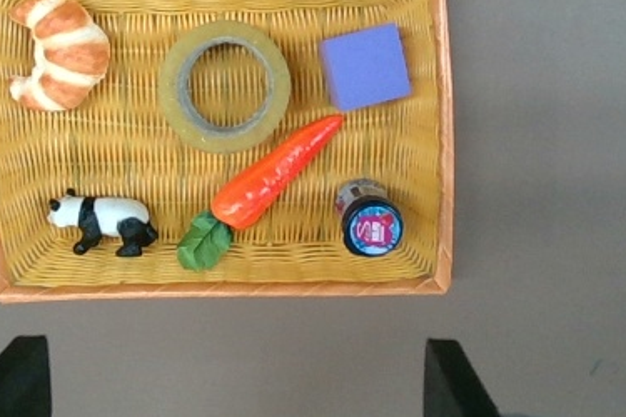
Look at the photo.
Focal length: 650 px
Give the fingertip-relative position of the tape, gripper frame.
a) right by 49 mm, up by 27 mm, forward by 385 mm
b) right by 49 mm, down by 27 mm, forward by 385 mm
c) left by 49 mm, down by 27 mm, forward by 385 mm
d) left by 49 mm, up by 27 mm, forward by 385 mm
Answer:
d
